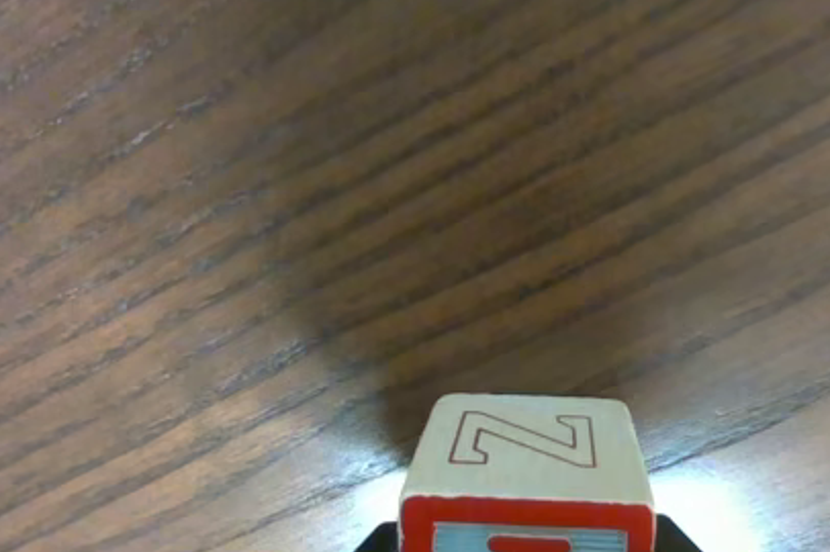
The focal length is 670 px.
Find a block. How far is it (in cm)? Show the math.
Position in the image: (526, 524)
Opposite edges: (399, 543), (652, 547)
Apparent size = √((652 - 399)² + (547 - 543)²) = 253 px
Real size ≈ 2.9 cm
Distance = focal length · real size / apparent size = 670 · 2.9 / 253 = 7.7 cm
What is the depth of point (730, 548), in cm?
11.0
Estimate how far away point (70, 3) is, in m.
0.09
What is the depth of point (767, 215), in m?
0.10
